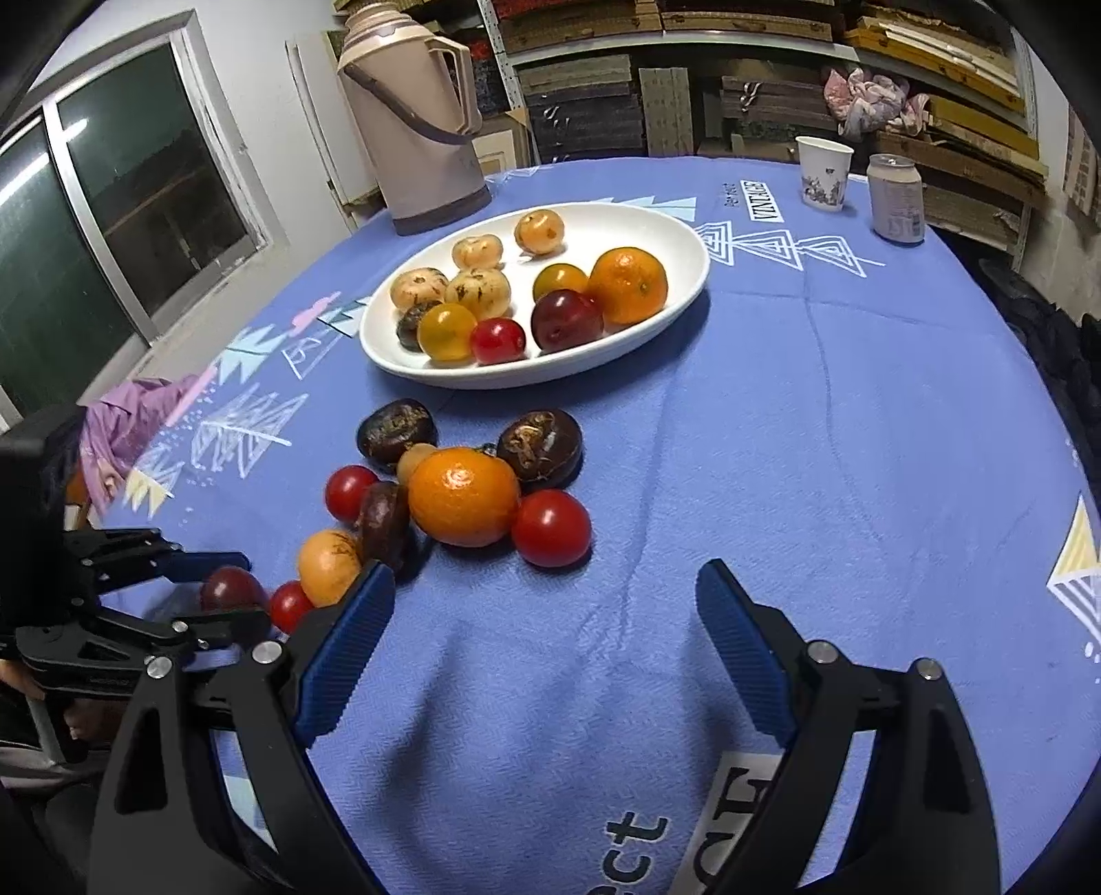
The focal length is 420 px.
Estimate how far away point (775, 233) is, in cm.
32.3
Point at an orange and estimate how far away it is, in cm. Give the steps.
Location: (464, 495)
Opposite edges: (409, 478), (514, 516)
Apparent size = sqrt((514 - 409)**2 + (516 - 478)**2) = 112 px
Physical size ~ 4.5 cm
Depth = focal length * physical size / apparent size = 420 * 4.5 / 112 = 16.9 cm
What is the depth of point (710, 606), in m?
0.10
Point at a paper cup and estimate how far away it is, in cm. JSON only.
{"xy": [824, 160], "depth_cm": 30.4}
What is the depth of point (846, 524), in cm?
14.4
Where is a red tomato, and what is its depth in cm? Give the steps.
Location: (552, 529)
Opposite edges: (511, 528), (590, 528)
Apparent size = 590 - 511 = 79 px
Physical size ~ 3.0 cm
Depth = focal length * physical size / apparent size = 420 * 3.0 / 79 = 15.9 cm
